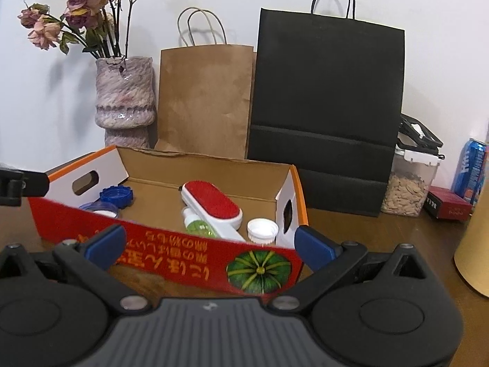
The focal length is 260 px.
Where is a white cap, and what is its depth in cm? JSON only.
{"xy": [263, 230], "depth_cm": 32.1}
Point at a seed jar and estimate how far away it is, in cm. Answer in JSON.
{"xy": [409, 182], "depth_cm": 35.8}
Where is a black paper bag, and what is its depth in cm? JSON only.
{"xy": [325, 113], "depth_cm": 37.6}
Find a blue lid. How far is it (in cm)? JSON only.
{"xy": [116, 195], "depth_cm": 38.4}
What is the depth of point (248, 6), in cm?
45.4
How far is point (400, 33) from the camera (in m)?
0.289
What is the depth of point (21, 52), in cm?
70.0
